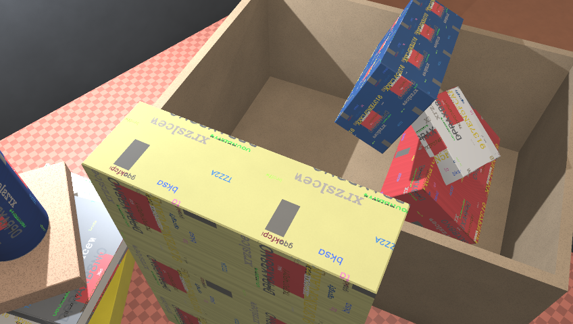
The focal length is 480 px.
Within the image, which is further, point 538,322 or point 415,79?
point 538,322

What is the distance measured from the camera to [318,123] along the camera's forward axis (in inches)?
27.32

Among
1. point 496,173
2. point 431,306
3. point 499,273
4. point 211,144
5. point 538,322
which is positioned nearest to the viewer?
point 211,144

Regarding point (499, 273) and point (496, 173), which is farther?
point (496, 173)

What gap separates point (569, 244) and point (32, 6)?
64.3cm

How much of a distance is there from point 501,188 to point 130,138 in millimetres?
499

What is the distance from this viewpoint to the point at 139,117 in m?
0.32

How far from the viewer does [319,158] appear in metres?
0.66

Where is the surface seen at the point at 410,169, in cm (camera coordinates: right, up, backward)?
(13.8, -0.9, -53.0)

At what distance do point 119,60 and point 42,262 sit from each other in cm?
39.0

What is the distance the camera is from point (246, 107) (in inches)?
27.61

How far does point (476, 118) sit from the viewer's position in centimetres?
53.8

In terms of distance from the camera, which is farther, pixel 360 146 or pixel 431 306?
pixel 360 146

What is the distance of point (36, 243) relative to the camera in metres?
0.45

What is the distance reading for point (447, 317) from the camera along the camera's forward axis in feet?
1.57

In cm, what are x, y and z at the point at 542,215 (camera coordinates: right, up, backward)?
(24.5, -5.1, -45.6)

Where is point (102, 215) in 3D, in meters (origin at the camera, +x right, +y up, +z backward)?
(-0.193, -0.056, -0.500)

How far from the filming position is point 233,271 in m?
0.32

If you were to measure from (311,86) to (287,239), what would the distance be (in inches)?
19.53

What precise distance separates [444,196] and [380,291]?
0.397ft

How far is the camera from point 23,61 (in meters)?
0.63

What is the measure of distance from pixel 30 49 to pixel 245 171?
1.588ft

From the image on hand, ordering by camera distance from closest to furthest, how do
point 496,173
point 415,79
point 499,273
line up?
point 499,273
point 415,79
point 496,173
